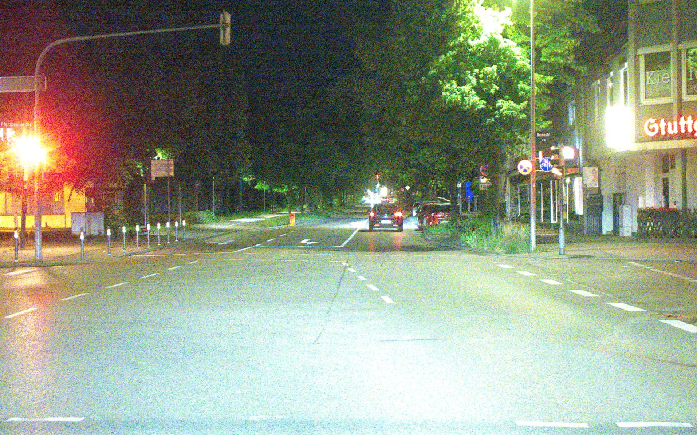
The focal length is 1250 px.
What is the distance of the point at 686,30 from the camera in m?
39.3

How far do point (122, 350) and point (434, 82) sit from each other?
1132 inches

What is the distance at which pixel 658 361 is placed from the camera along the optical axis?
12124 mm

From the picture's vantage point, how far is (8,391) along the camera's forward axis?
982 cm

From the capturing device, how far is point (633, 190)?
51.2 m

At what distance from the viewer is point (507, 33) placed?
38.2 metres

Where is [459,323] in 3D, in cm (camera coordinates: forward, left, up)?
(1568, -139, -133)

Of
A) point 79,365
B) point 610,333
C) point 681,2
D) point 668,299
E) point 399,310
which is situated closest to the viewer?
point 79,365

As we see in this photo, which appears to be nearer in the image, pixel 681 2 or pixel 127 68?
pixel 681 2

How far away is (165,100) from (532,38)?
23.8 m

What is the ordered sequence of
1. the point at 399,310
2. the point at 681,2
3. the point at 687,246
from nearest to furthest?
the point at 399,310, the point at 687,246, the point at 681,2

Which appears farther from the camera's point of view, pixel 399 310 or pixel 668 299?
pixel 668 299

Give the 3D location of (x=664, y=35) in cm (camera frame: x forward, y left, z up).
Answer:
(4011, -1014, 581)

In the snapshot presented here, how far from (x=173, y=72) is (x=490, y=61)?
2288 centimetres

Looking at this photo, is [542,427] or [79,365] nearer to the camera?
[542,427]

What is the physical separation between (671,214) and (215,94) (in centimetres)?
3360

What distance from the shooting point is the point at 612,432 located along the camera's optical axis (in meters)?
8.30

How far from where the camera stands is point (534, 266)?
30.0 m

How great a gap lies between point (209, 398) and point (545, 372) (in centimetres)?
326

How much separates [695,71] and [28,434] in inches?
1349

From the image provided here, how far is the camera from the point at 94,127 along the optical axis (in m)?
57.2

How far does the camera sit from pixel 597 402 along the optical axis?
9556 millimetres

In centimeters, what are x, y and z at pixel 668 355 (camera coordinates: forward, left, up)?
(1256, -322, -138)
